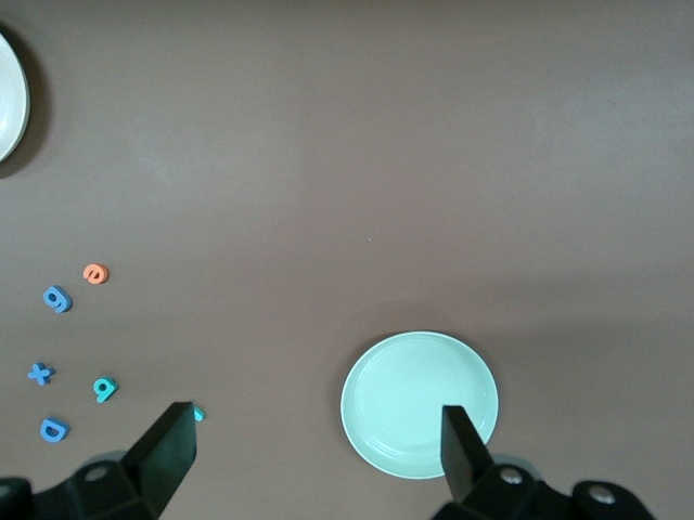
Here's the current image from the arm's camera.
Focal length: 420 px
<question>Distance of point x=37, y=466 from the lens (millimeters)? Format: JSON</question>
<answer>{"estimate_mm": 577}</answer>
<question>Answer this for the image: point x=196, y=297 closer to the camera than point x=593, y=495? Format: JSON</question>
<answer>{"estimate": false}</answer>
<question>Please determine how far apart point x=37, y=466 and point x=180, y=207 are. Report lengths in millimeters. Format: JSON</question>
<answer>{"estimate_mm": 419}</answer>
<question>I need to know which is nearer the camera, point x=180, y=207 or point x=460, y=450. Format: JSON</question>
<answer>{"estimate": "point x=460, y=450"}</answer>
